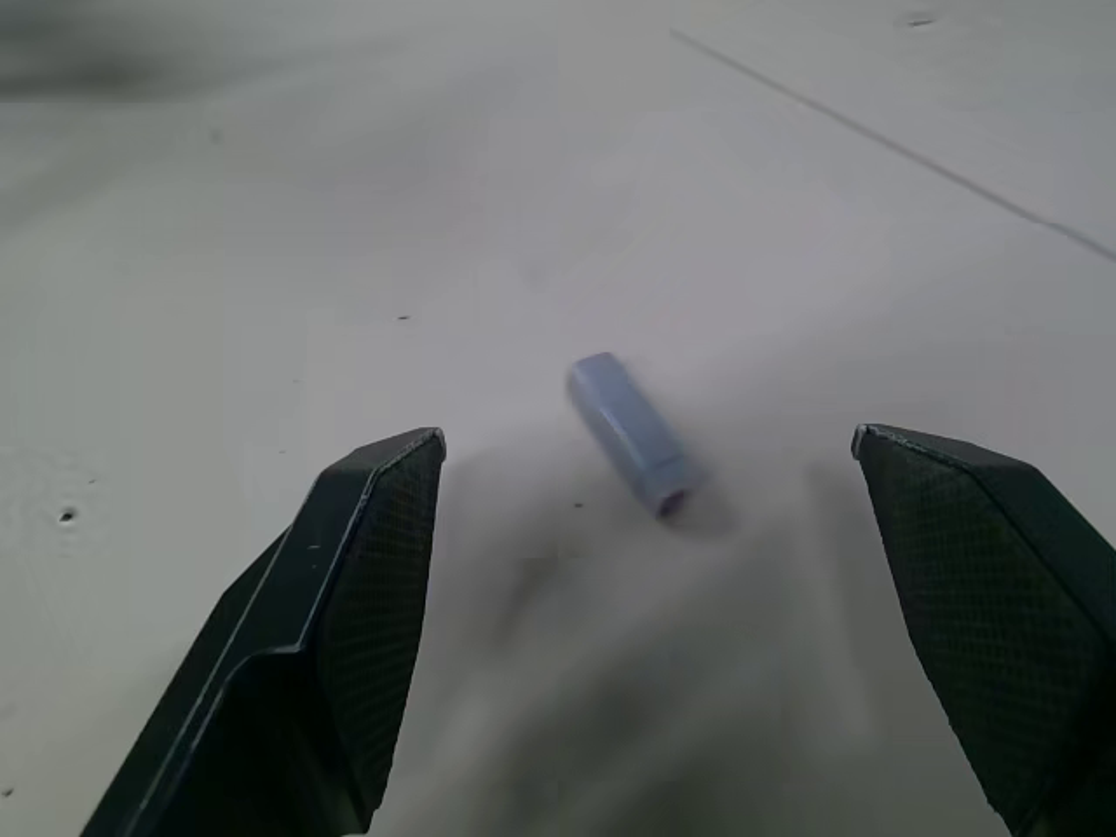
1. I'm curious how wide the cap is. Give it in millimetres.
About 12 millimetres, judging by the image.
